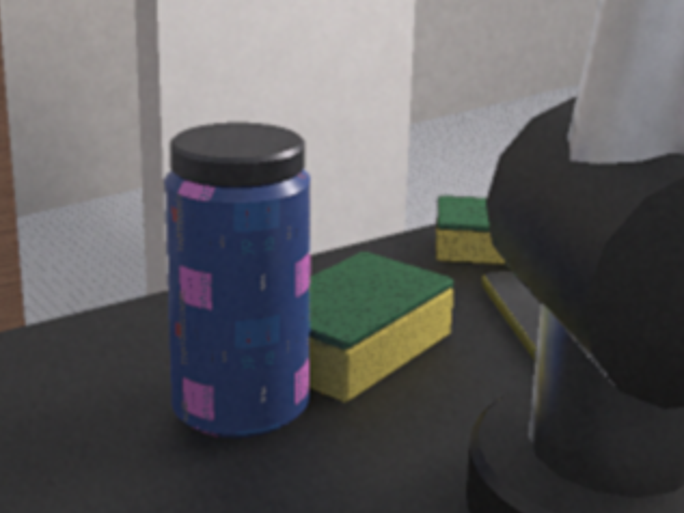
<question>Compute the depth of the spot at (x=587, y=309) in camera coordinates. Report lengths in cm. Leave out the unit.</question>
<answer>36.6</answer>
<question>Compute the depth of the sponge seen at (x=372, y=322) in camera coordinates. Report lengths in cm. Leave out the unit.</question>
<answer>56.6</answer>
<question>Compute the depth of the jar seen at (x=238, y=276) in camera coordinates. Report lengths in cm. Leave out the unit.</question>
<answer>48.6</answer>
<question>Compute the depth of the spot at (x=335, y=343) in camera coordinates. Report lengths in cm. Leave out the unit.</question>
<answer>54.9</answer>
<question>Compute the depth of the spot at (x=354, y=70) in camera coordinates. Report lengths in cm. Leave out the unit.</question>
<answer>229.1</answer>
